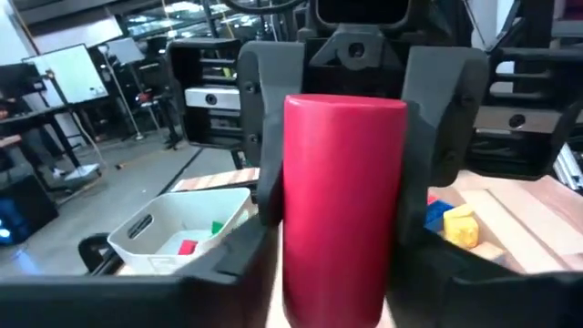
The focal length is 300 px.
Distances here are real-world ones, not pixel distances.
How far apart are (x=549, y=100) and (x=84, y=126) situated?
17.333 feet

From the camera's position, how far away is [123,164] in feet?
13.425

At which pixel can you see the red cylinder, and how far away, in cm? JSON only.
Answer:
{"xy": [344, 205], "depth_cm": 7.0}

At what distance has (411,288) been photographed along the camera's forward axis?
72 mm

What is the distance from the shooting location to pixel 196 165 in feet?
10.967

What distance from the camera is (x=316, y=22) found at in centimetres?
14.3

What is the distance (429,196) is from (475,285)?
448 millimetres

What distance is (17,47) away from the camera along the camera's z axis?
3743 millimetres

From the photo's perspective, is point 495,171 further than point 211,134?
No

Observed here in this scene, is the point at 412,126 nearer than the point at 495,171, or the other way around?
the point at 412,126

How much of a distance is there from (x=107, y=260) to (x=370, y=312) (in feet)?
1.792

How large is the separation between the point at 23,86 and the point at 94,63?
879mm

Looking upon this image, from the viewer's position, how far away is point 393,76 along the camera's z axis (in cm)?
13.3

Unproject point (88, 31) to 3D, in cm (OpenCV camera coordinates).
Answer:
(-292.8, -192.6, 415.4)

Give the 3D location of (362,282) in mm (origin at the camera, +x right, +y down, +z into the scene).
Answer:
(17, 30, 76)

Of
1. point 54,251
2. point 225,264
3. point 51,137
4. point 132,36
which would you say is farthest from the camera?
point 132,36

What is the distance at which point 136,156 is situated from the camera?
13.931 feet

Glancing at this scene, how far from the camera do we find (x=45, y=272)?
2.155 meters
